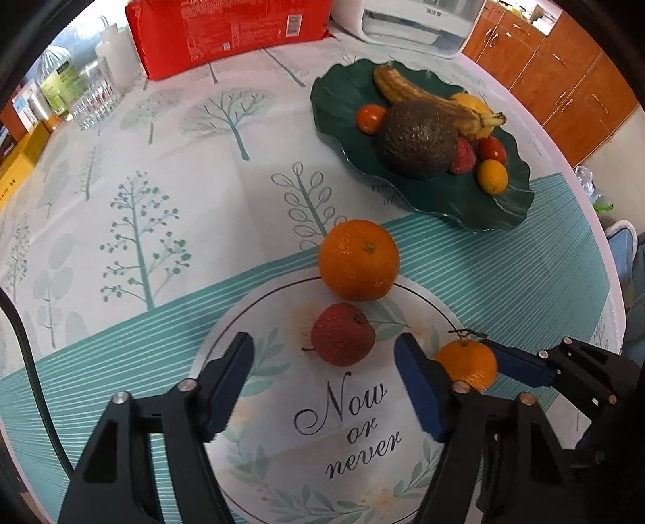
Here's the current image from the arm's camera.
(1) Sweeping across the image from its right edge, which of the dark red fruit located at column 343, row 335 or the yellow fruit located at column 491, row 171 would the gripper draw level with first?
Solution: The yellow fruit.
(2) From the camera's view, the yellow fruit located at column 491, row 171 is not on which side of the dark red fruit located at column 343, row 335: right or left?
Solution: Left.
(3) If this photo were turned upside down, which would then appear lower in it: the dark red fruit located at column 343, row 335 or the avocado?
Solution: The avocado.
